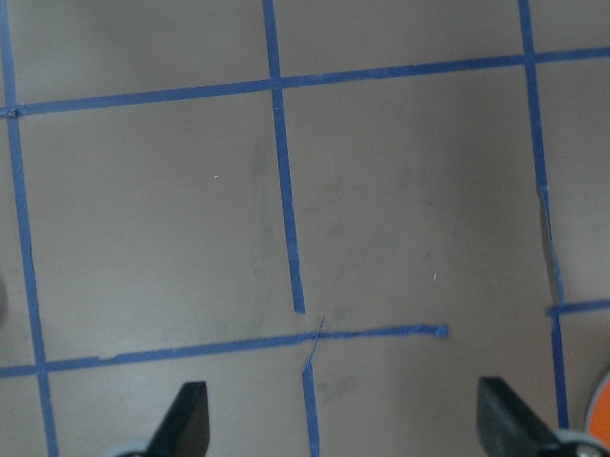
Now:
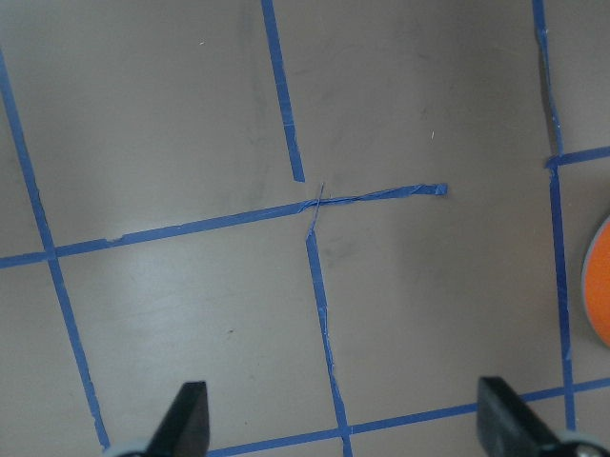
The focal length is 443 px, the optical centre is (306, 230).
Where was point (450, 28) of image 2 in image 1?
[455, 177]
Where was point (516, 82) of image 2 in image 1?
[518, 232]
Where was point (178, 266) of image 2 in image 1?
[169, 390]
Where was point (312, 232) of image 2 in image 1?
[309, 365]
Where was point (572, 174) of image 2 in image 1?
[573, 324]
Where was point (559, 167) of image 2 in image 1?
[561, 316]
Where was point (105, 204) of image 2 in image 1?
[103, 322]
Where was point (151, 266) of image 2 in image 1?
[141, 388]
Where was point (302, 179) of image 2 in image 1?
[303, 311]
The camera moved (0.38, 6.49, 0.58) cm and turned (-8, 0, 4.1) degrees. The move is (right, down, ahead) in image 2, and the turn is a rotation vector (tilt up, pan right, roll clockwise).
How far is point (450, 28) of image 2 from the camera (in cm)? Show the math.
Same point in image 1: (455, 177)
Lens distortion: small
Without the rotation = (455, 177) rotated by (8, 0, -4.1) degrees = (453, 102)
Disparity in y = 102 - 28 = 74 px
Pixels from centre = 102 - 230 = -128 px
Depth = (focal length × move down - pixels from centre × move ahead) / disparity = (443 × 6.49 - (-128) × 0.58) / 74 = (2875.07 - (-74.24)) / 74 = 2949.31 / 74 = 39.9 cm
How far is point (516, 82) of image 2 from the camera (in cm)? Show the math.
Same point in image 1: (518, 232)
Lens distortion: small
Without the rotation = (518, 232) rotated by (8, 0, -4.1) degrees = (518, 154)
Disparity in y = 154 - 82 = 72 px
Pixels from centre = 154 - 230 = -76 px
Depth = (focal length × move down - pixels from centre × move ahead) / disparity = (443 × 6.49 - (-76) × 0.58) / 72 = (2875.07 - (-44.08)) / 72 = 2919.15 / 72 = 40.5 cm
